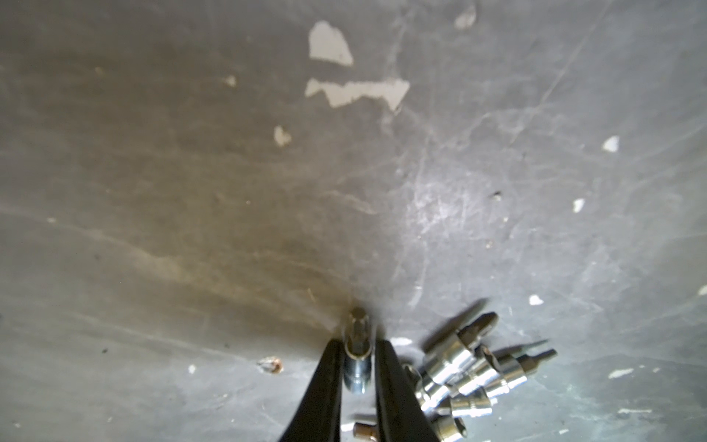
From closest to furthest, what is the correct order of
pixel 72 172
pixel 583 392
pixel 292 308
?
pixel 72 172, pixel 292 308, pixel 583 392

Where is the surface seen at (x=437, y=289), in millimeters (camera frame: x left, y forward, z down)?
(-30, 90, 26)

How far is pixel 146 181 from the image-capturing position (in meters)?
0.063

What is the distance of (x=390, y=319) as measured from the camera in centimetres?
9.4

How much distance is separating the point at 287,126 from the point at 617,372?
7.62 inches

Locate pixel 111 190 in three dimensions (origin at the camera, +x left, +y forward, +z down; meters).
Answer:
(0.063, 0.063, -0.006)

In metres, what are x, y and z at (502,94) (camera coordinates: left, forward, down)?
(-0.038, 0.063, -0.029)

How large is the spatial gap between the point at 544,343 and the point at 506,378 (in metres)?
0.024

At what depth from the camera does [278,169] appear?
66 mm

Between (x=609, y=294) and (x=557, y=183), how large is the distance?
62mm

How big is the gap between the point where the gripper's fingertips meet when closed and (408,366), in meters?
0.027

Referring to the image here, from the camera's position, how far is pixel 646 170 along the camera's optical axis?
7.7 cm

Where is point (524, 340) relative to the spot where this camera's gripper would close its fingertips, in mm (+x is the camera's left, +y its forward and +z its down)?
(-74, 13, 1)

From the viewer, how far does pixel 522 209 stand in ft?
0.259

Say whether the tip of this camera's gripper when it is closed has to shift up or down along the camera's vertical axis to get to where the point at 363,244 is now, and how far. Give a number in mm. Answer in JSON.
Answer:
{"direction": "up", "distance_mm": 42}

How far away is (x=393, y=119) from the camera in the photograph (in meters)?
0.063

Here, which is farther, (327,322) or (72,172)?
(327,322)

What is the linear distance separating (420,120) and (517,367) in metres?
0.107

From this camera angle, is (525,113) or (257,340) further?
(257,340)

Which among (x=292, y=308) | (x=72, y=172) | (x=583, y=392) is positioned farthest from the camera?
(x=583, y=392)

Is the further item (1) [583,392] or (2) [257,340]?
(1) [583,392]

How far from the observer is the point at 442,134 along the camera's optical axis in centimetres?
6.6

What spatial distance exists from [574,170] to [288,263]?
9.2 cm

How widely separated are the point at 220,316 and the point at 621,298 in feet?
0.521

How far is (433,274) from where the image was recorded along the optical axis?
0.285 feet

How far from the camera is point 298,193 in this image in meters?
0.069

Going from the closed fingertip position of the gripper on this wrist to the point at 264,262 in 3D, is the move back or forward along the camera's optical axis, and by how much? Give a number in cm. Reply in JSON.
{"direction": "back", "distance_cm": 1.8}
